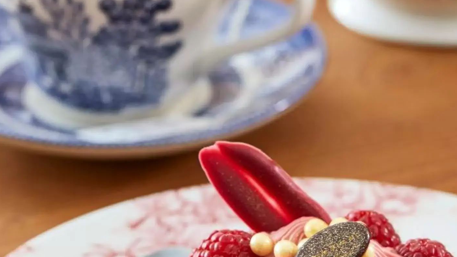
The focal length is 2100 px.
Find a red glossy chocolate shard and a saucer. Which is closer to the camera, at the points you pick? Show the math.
Red glossy chocolate shard: at (256, 186), depth ≈ 60.9 cm
Saucer: at (21, 119), depth ≈ 75.1 cm
Depths: 60.9 < 75.1
Closer: red glossy chocolate shard
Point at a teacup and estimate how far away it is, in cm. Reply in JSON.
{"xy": [130, 6], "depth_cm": 73.0}
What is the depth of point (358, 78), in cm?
78.0
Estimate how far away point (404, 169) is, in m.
0.708
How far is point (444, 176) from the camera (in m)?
0.704
